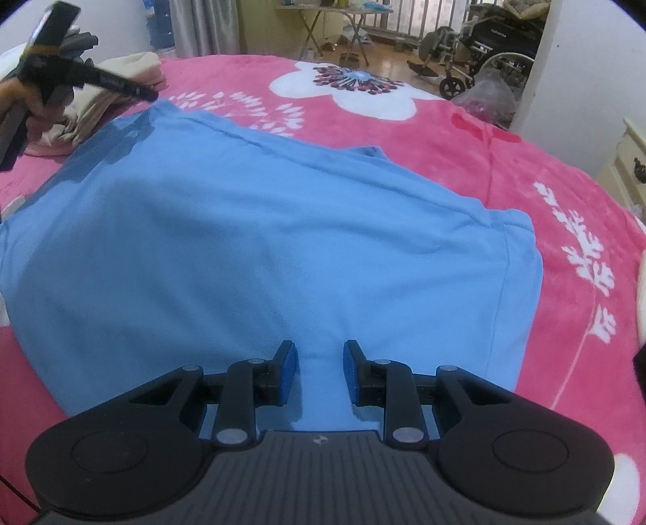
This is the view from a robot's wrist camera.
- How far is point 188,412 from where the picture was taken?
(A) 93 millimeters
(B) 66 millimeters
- (B) 66 millimeters
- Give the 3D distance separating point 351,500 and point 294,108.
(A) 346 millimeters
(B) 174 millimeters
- (A) 346 millimeters
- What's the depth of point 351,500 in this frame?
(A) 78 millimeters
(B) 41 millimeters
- (B) 41 millimeters
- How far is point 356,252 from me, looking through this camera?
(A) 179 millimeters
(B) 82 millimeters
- (A) 179 millimeters
